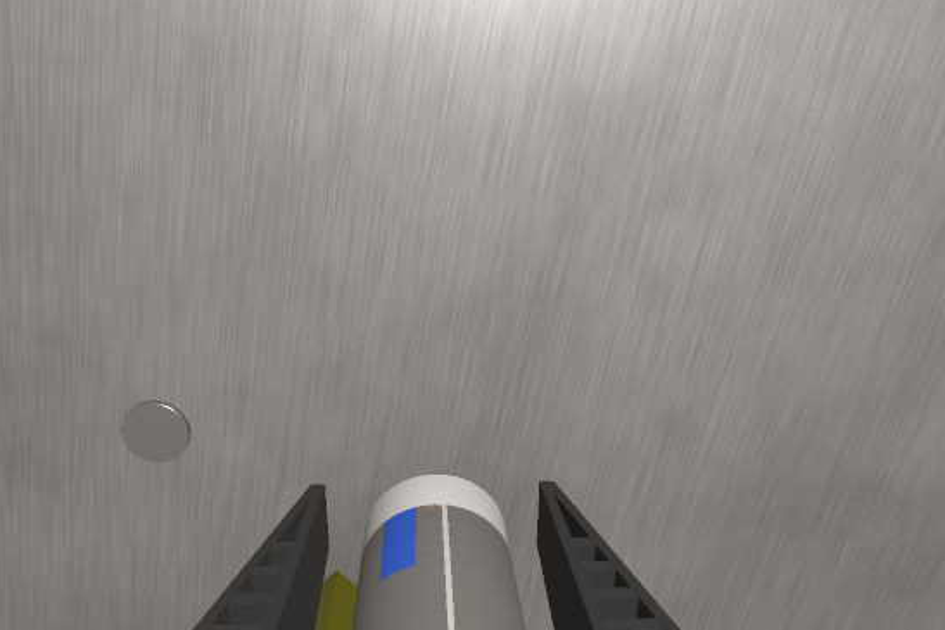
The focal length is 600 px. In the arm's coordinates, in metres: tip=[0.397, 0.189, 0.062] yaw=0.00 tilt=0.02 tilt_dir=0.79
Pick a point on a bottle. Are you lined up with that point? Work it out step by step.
Bottle: at (437, 618)
Where the gripper would land: (427, 344)
Offset right in the picture ≈ 0.002 m
Offset up in the picture ≈ -0.044 m
Picture right, in the arm's axes = (cos(yaw), sin(yaw)) = (cos(0.00), sin(0.00)) = (1.000, 0.000)
Picture up, in the arm's axes = (-sin(yaw), cos(yaw)) = (0.000, 1.000)
Move = offset right * picture right + offset up * picture up = 0.002 * (1.000, 0.000) + (-0.044) * (0.000, 1.000) = (0.002, -0.044) m
New position = tip + move = (0.397, 0.189) + (0.002, -0.044) = (0.399, 0.145) m
Distance to move = sqrt(0.002^2 + (-0.044)^2) = 0.044 m
Lined up (within 0.02 m)? 0.044 >= 0.02, so no
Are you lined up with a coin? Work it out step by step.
Coin: at (156, 430)
Where the gripper would land: (427, 344)
Offset right in the picture ≈ -0.083 m
Offset up in the picture ≈ -0.026 m
Picture right, in the arm's axes = (cos(yaw), sin(yaw)) = (cos(0.00), sin(0.00)) = (1.000, 0.000)
Picture up, in the arm's axes = (-sin(yaw), cos(yaw)) = (0.000, 1.000)
Move = offset right * picture right + offset up * picture up = -0.083 * (1.000, 0.000) + (-0.026) * (0.000, 1.000) = (-0.083, -0.026) m
New position = tip + move = (0.397, 0.189) + (-0.083, -0.026) = (0.314, 0.163) m
Distance to move = sqrt((-0.083)^2 + (-0.026)^2) = 0.087 m
Lined up (within 0.02 m)? 0.087 >= 0.02, so no
